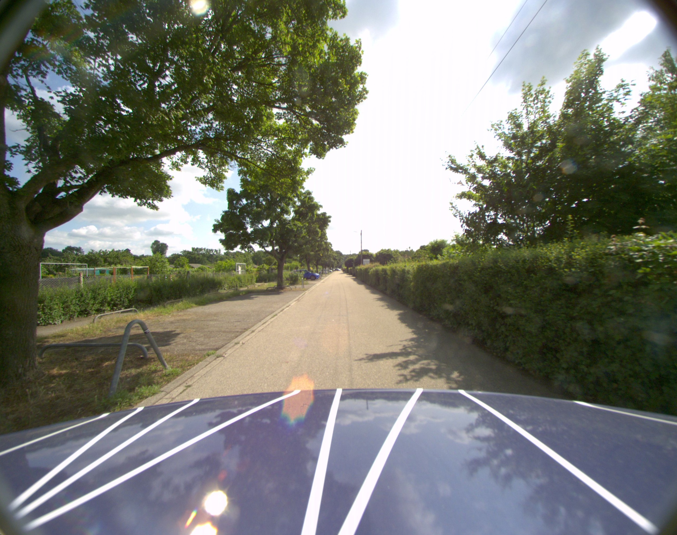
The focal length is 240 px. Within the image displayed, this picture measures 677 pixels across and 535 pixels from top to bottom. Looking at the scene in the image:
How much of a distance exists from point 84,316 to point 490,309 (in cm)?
1268

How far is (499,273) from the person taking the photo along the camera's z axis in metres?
3.94

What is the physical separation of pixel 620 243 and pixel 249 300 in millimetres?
13536

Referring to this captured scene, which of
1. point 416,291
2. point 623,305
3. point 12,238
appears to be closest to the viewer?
point 623,305

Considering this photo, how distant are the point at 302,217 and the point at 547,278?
15907mm

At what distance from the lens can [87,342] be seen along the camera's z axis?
586 cm

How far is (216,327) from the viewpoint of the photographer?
7178 mm

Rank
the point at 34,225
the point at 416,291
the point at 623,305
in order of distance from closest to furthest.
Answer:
the point at 623,305, the point at 34,225, the point at 416,291

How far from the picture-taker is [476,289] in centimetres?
443

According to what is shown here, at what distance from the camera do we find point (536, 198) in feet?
17.2

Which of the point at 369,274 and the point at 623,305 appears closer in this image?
the point at 623,305

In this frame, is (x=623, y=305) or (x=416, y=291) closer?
(x=623, y=305)

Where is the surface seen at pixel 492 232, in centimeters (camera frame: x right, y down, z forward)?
(351, -88, 547)

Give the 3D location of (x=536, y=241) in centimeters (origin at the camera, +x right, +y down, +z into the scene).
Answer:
(442, -64, 534)

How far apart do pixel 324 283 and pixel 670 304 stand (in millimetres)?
25303

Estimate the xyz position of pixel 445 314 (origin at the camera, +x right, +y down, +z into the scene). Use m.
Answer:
(2.72, 1.13, 6.14)

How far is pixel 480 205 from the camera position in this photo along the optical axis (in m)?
7.11

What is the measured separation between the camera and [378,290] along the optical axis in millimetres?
16670

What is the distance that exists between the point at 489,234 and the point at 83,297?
13193 millimetres

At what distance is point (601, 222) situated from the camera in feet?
18.9

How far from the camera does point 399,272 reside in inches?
411

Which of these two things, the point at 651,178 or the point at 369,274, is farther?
the point at 369,274

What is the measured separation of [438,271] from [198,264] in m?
60.9
